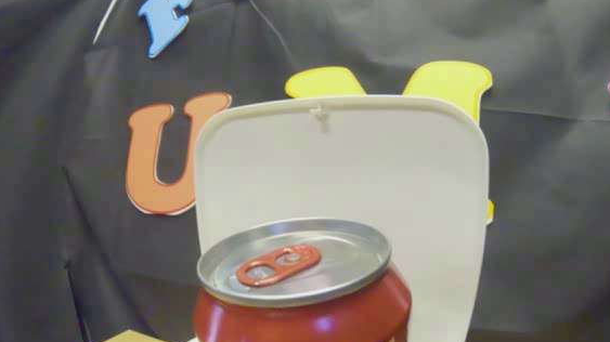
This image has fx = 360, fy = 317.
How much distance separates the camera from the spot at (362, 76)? About 56.6 cm from the camera.
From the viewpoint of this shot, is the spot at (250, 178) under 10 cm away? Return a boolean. False
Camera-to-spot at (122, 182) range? Its depth is about 80.2 cm.
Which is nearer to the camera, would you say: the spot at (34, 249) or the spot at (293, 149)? The spot at (293, 149) is closer to the camera.
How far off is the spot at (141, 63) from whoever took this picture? Close to 84.3 cm.
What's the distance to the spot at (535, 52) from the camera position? About 44.5 cm.
